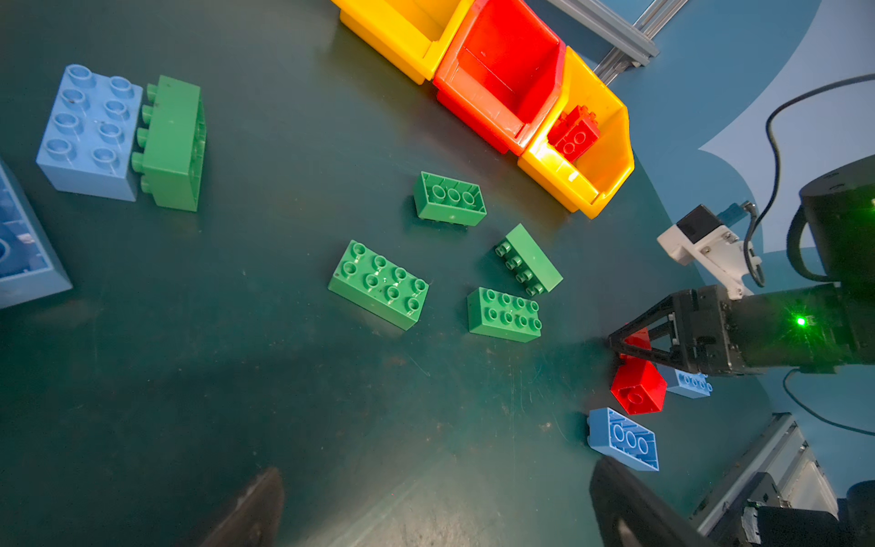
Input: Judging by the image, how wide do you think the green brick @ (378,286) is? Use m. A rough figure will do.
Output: 0.04 m or so.
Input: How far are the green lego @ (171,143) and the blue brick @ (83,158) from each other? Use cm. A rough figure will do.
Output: 4 cm or so.
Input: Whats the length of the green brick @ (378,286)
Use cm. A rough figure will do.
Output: Roughly 6 cm at its longest.
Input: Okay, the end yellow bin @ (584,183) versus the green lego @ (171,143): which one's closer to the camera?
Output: The nearer one is the green lego.
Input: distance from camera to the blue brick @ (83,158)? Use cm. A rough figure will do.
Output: I'd say 15 cm.
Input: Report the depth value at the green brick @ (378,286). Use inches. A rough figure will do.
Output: Roughly 8 in from the viewpoint.
